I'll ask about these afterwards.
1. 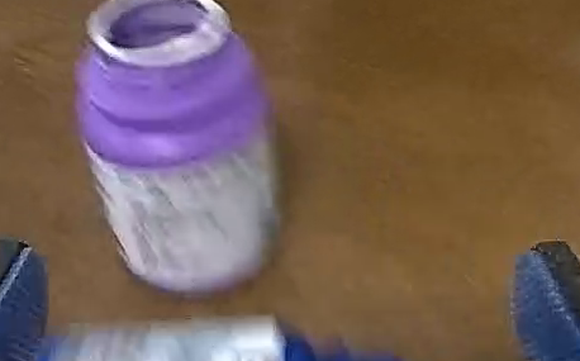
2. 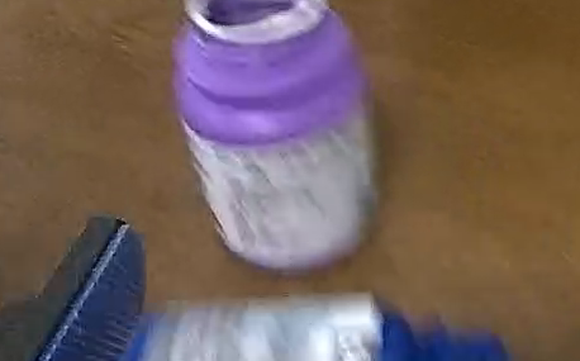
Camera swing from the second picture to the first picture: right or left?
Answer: right
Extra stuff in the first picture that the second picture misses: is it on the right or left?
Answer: right
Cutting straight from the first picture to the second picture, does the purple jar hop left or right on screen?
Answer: right
